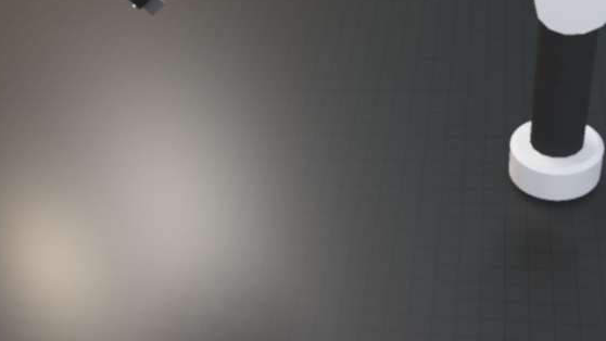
- For my depth test, please say which of the point at (x=585, y=38) and the point at (x=153, y=167) is the farther object.
- It's the point at (x=153, y=167).
- Is the separation between the point at (x=519, y=144) and the camera under 1.6 m?
- yes
- In three-dimensional space, how far apart are the point at (x=99, y=67) and the point at (x=598, y=88)?
- Around 0.50 m, point to point.
